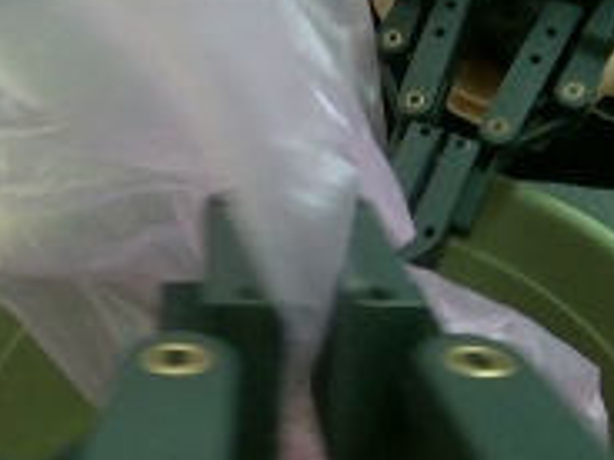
Question: How far does the camera sit from the spot at pixel (218, 375)? A rough figure will do.
Answer: 7 cm

Question: How far does the camera sit from the spot at pixel (131, 415)? A rough figure will do.
Answer: 6 cm

Question: How far does the camera sit from the spot at pixel (538, 61)? A rough figure will do.
Answer: 23 cm

Question: How far does the camera sit from the spot at pixel (382, 415)? A rough figure will do.
Answer: 8 cm

Question: How far does the camera sit from the spot at pixel (8, 425)? A rough figure will do.
Answer: 22 cm

